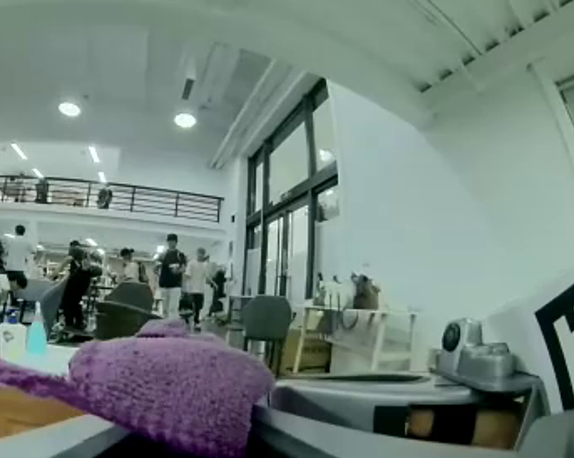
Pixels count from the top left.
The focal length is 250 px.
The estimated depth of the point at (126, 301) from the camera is 1.757 m.
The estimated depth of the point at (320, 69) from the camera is 1.831 m.
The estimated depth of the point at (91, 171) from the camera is 5.070 m.
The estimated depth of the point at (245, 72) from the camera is 4.548 m.
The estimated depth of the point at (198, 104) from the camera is 5.091 m.
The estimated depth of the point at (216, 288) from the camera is 5.139 m.
